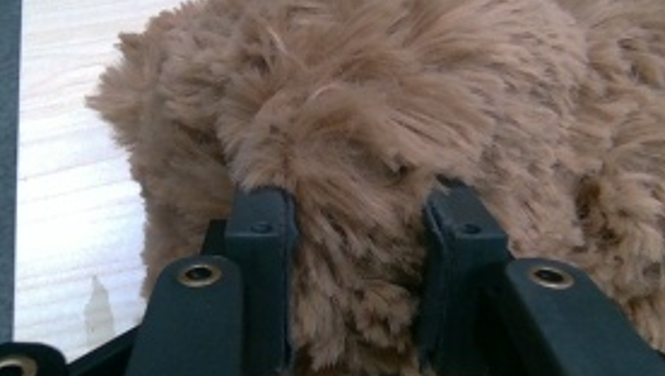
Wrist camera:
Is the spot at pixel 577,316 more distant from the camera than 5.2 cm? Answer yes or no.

Yes

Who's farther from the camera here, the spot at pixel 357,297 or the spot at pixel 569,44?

The spot at pixel 569,44

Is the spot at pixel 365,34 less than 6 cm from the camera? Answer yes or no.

No

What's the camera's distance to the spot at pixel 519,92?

Approximately 10.5 cm

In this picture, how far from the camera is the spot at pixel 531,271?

Approximately 7.4 cm

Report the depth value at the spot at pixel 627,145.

Approximately 11.5 cm

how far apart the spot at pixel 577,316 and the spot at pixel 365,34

Approximately 6.5 cm

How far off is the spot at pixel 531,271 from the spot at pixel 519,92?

Approximately 4.5 cm

